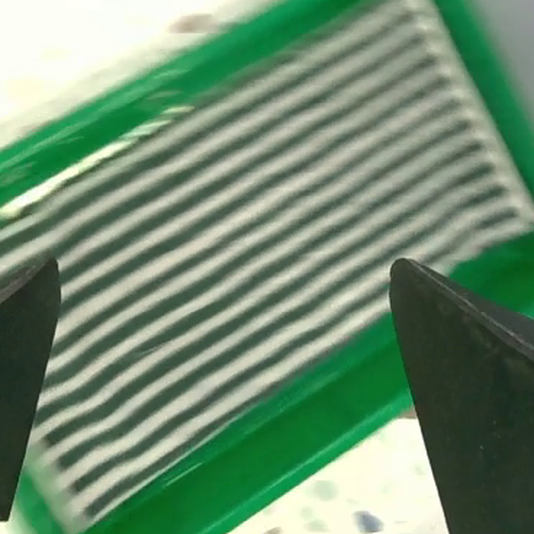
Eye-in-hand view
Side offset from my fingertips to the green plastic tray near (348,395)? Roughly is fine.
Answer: 76 millimetres right
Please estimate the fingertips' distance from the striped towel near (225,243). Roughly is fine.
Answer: 208 millimetres
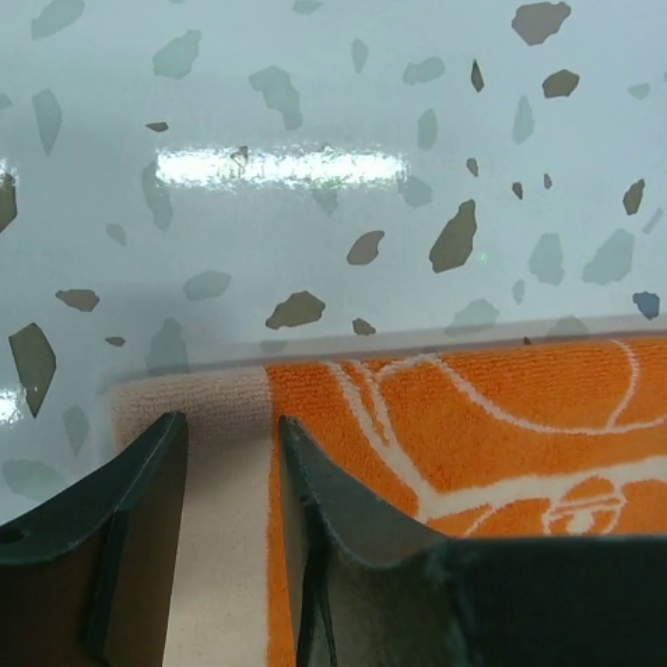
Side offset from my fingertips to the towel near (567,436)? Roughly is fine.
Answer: 118 millimetres right
